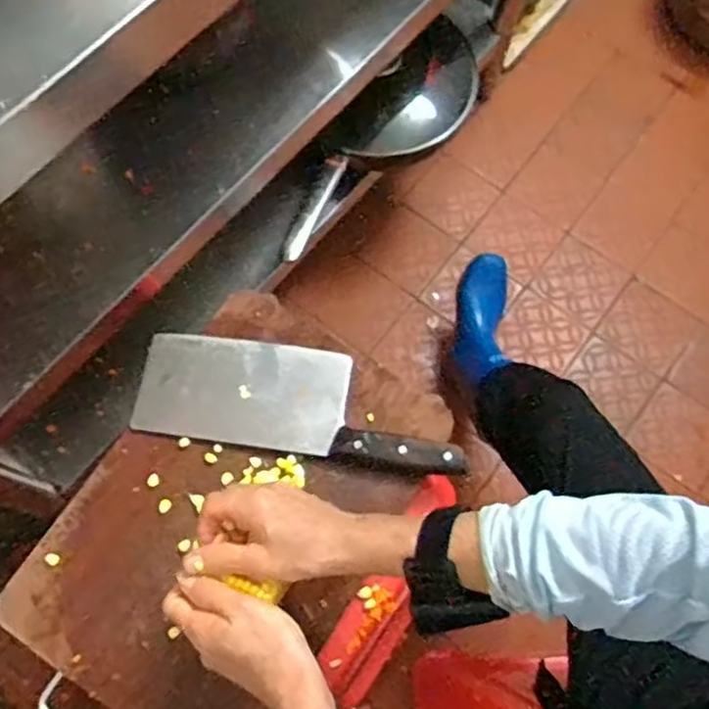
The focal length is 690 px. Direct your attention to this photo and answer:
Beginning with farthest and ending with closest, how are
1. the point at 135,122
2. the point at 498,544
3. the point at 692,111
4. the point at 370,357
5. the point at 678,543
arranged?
the point at 692,111, the point at 370,357, the point at 135,122, the point at 498,544, the point at 678,543

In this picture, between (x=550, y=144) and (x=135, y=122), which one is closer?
(x=135, y=122)

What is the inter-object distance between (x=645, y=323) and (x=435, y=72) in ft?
1.931

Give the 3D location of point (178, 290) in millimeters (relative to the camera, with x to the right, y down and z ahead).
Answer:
(-266, -97, 1044)

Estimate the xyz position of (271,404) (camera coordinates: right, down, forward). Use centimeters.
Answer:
(-7.9, 4.8, 65.6)

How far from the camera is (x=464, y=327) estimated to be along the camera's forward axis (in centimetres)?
113.8

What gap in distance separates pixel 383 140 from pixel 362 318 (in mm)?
308

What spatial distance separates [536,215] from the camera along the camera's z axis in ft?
4.415

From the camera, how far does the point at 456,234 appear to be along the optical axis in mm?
1347

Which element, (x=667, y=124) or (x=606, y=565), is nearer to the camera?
(x=606, y=565)

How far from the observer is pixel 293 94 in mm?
862

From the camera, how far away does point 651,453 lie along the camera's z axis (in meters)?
1.191

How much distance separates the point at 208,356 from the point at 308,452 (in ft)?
0.455

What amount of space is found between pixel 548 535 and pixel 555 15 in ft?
4.881

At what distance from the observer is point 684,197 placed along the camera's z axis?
4.517 ft

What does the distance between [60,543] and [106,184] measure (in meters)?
0.429

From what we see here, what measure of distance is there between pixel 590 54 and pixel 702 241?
53.3 cm

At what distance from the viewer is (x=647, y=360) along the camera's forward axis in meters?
1.252

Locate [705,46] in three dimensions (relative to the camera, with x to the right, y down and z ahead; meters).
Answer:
(0.752, -0.660, 1.480)

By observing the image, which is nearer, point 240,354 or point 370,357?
point 240,354

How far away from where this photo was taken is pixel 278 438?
648mm

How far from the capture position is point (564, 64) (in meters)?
1.533

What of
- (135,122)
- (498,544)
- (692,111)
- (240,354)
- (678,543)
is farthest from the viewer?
(692,111)
